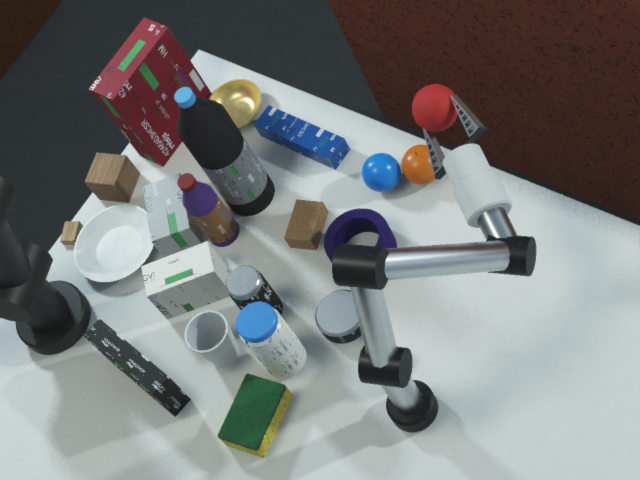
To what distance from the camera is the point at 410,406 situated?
7.041ft

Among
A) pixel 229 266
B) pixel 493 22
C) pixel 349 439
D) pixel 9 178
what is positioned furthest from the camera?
pixel 9 178

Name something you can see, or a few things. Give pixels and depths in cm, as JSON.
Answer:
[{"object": "sponge", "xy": [255, 415], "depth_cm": 224.7}, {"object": "bottle", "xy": [223, 153], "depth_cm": 233.3}]

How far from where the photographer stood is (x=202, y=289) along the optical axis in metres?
2.38

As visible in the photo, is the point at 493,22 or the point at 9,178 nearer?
the point at 493,22

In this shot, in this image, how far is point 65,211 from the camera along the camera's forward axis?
356.2 centimetres

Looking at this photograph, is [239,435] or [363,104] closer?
[239,435]

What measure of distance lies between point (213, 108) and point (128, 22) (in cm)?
160.3

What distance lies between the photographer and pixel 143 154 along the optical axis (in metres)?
2.61

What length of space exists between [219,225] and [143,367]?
0.945 feet

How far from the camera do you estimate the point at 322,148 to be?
246.5cm

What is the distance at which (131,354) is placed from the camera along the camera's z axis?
2.31 meters

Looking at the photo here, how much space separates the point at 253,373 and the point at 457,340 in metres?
0.34

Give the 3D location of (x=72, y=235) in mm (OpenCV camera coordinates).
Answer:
(-447, -8, 2574)

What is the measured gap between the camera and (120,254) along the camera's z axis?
8.312 ft

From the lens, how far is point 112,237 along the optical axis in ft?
8.39

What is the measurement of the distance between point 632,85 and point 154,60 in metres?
0.86

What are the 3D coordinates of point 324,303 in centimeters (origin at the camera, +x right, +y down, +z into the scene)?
(0.7, 10.3, 231.4)
